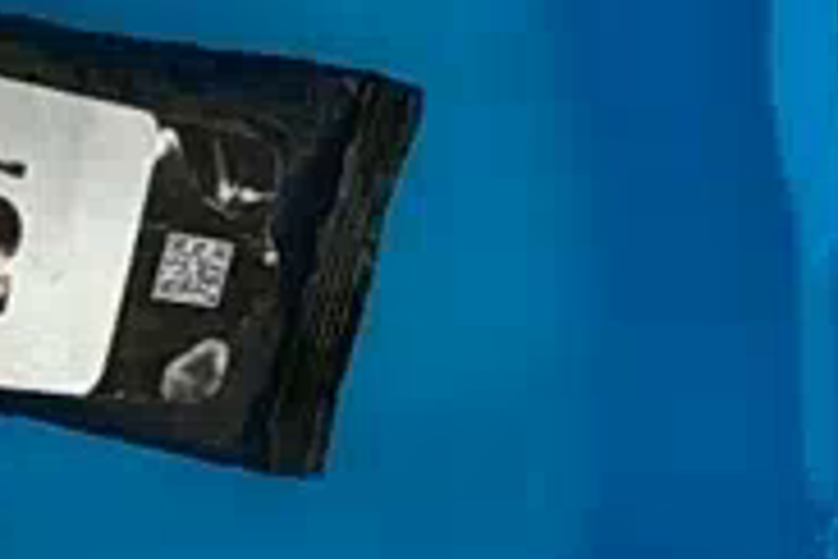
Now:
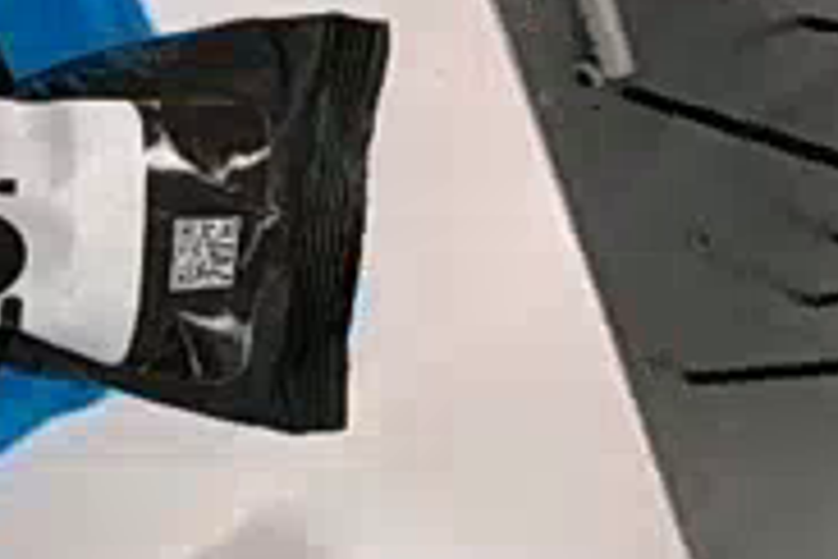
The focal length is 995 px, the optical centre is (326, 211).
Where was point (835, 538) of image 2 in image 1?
out of view
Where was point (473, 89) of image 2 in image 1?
out of view
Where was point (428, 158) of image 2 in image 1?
out of view
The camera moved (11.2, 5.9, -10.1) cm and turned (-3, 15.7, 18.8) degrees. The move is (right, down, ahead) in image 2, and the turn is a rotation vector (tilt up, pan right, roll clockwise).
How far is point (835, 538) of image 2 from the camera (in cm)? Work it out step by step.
In image 1: out of view, so can't triangulate
Depth ~ 211.1 cm
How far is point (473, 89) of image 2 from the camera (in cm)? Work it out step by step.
In image 1: out of view, so can't triangulate
Depth ~ 47.1 cm
